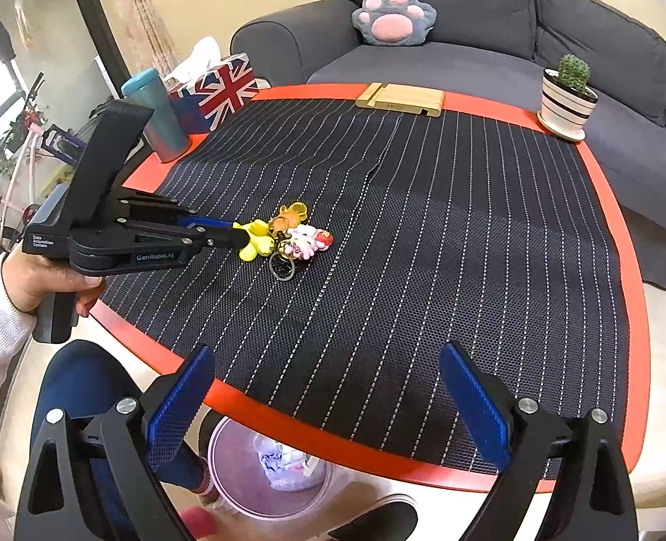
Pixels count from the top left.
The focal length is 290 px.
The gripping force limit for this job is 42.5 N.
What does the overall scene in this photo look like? A table with a red-orange edge is covered by a dark mat with pale dashed stripes, and a few small items sit on it. A hand holds a black gripper device near some colourful keychain charms. A grey sofa stands behind the table and a bin is on the floor below it.
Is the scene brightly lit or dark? The scene is brightly lit.
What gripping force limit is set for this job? 42.5 N
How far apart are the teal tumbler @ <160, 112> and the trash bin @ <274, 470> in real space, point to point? 68.7 centimetres
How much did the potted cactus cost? The photo can't show that.
